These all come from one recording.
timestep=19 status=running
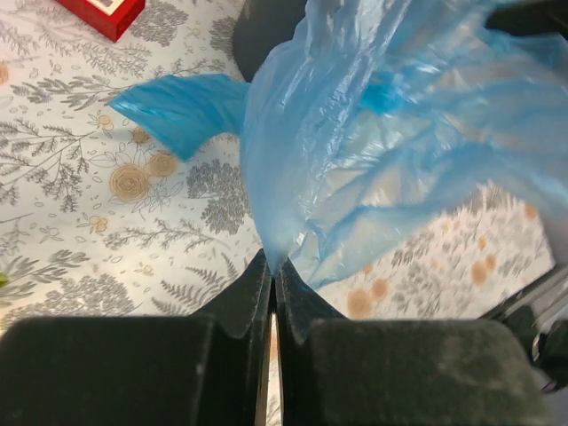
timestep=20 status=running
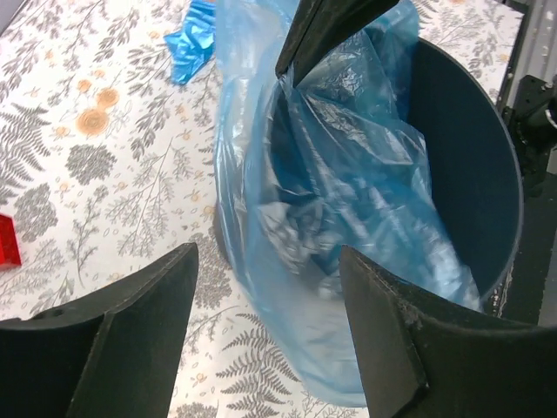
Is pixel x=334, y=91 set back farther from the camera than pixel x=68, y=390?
yes
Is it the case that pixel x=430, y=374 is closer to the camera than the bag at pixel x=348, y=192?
yes
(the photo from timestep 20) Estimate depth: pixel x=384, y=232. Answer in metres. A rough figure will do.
0.19 metres
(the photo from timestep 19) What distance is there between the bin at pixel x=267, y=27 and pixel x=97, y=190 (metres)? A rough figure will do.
0.24 metres
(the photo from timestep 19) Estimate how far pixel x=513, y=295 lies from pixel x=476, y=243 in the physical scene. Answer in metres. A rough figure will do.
0.13 metres
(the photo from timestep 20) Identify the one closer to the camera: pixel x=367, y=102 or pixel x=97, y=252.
pixel x=367, y=102
